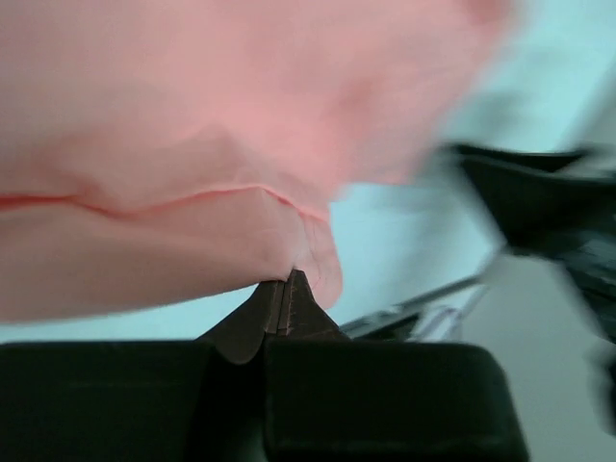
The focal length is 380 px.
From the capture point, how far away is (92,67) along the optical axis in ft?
0.546

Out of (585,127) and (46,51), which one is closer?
(46,51)

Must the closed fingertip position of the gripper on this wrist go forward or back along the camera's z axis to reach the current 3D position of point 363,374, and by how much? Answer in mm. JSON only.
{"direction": "back", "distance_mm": 117}

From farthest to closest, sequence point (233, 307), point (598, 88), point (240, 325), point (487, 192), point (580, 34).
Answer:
point (598, 88) > point (580, 34) > point (233, 307) > point (487, 192) > point (240, 325)

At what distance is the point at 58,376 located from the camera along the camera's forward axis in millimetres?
32

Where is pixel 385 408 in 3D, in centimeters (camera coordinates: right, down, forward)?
(0.7, 1.4, 3.0)

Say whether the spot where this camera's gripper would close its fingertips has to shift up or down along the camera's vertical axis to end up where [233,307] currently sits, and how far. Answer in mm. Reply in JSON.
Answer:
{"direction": "down", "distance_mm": 48}

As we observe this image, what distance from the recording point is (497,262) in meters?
0.703

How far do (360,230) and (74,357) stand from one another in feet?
1.194

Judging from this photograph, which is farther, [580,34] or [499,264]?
[499,264]

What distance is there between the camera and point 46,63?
0.512 feet

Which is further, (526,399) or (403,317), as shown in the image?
(526,399)

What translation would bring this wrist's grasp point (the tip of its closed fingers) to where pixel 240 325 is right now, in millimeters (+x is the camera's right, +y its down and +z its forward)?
(-9, 4, -62)

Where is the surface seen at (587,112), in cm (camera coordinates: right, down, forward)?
(40.4, -17.3, 52.6)

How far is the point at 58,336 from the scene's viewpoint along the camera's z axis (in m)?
0.243

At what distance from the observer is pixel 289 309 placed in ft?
0.326

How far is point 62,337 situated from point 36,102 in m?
0.156

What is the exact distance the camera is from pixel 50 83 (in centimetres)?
16.1

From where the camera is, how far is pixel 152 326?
0.288 m

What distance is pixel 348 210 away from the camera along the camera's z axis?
35.3 cm

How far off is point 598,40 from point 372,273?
14.40 inches

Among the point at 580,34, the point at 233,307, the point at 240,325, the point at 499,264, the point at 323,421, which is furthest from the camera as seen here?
the point at 499,264

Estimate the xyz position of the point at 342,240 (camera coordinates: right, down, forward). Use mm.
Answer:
(41, 5, 376)

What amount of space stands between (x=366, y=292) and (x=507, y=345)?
41.7 cm

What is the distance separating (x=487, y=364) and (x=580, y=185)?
29.4 centimetres

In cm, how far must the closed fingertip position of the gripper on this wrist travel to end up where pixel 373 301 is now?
38.2

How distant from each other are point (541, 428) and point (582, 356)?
0.564ft
